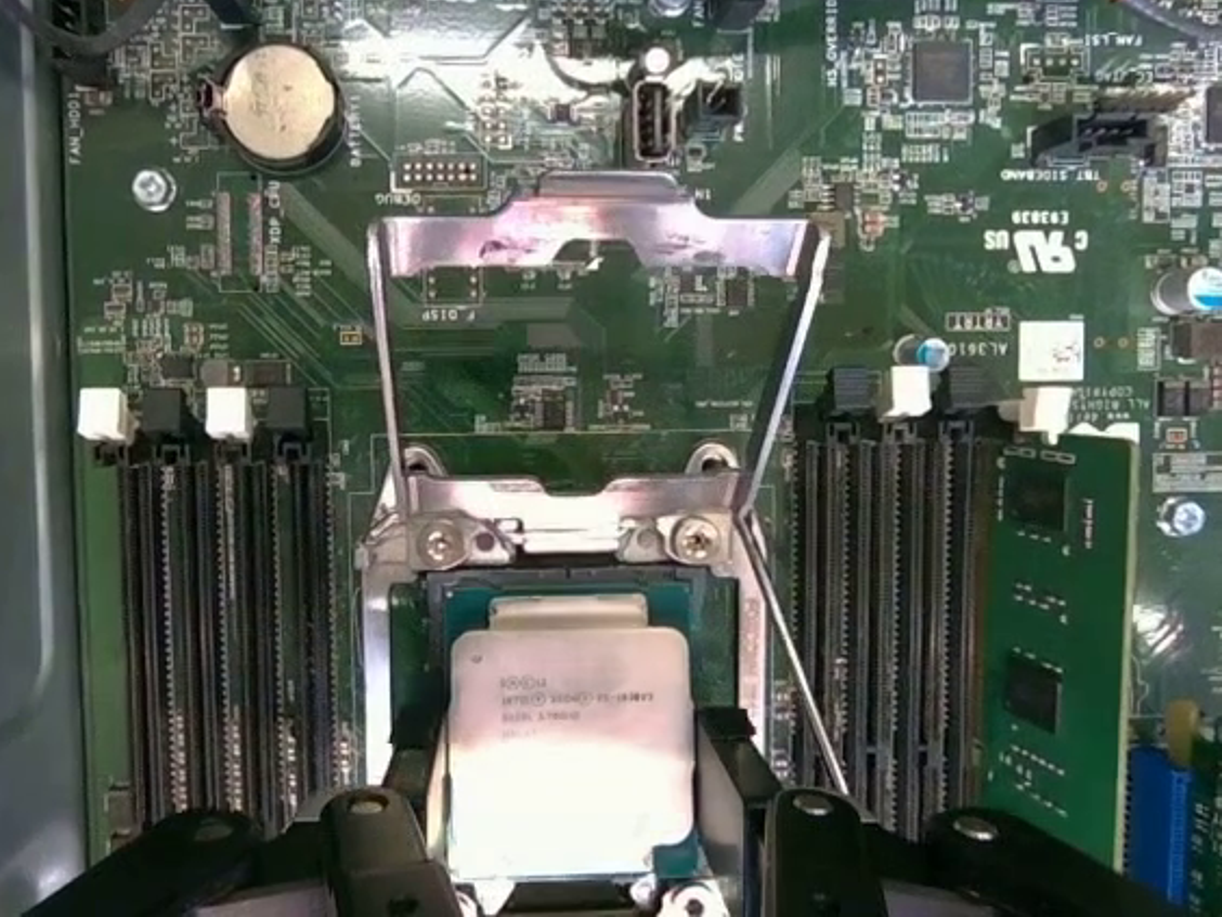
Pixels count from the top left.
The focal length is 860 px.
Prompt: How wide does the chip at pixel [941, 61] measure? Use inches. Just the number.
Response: 0.4

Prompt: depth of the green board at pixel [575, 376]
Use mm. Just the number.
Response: 160

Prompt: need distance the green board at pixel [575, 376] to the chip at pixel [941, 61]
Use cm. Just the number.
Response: 9.1

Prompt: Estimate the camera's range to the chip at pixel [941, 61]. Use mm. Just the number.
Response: 161

